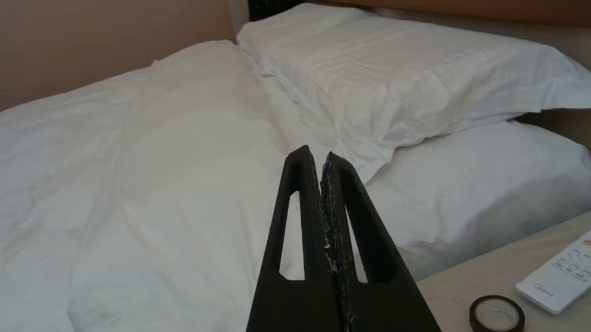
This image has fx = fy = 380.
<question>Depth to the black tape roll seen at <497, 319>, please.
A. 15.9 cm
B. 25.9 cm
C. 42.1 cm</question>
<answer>C.</answer>
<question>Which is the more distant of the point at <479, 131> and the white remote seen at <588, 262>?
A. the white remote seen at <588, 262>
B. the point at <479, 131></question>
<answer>B.</answer>
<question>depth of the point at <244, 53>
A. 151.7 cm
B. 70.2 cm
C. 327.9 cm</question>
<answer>A.</answer>
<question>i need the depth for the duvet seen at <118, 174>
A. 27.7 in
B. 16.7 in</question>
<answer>A.</answer>
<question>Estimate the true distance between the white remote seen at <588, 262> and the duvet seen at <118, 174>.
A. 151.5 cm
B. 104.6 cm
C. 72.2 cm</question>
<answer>C.</answer>
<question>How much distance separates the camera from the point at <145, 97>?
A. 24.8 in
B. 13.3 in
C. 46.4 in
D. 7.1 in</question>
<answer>C.</answer>
